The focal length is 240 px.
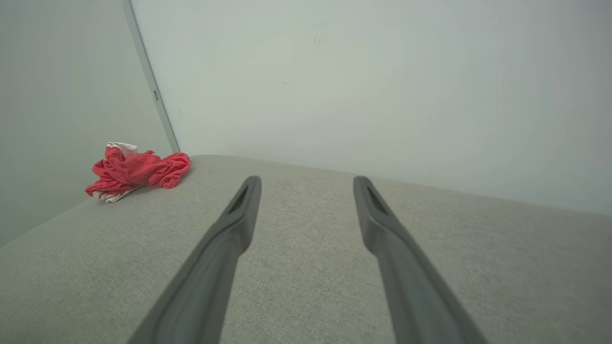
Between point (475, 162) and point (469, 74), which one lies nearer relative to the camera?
point (469, 74)

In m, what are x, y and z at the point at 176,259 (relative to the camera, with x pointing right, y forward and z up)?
(-0.156, 0.282, -0.110)

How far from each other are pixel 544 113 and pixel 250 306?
562 millimetres

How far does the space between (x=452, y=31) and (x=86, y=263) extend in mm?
688

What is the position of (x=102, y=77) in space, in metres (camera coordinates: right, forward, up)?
(-0.674, 0.754, 0.309)

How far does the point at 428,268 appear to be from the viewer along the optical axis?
0.07 metres

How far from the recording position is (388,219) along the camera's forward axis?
0.08 m

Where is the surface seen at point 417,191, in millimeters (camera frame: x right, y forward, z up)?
(185, 378, -36)

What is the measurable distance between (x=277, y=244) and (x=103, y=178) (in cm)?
39.6

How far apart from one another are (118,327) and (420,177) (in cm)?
58.5

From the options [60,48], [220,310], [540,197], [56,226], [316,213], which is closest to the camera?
[220,310]

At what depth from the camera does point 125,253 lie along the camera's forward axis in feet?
0.99

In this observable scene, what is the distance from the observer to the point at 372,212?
84mm

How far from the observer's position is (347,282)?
23.0 centimetres

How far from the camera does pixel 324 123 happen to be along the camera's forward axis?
2.034ft

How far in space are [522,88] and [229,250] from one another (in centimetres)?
55.1

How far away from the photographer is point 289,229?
0.31 metres

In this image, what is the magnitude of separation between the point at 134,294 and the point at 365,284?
9.78 inches

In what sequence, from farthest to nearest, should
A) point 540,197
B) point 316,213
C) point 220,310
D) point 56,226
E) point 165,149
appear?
point 165,149, point 540,197, point 56,226, point 316,213, point 220,310

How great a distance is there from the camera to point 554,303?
0.616ft

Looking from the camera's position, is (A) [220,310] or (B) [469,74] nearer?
(A) [220,310]

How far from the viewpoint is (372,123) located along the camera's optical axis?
1.834 ft

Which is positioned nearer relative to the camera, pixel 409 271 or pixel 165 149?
pixel 409 271
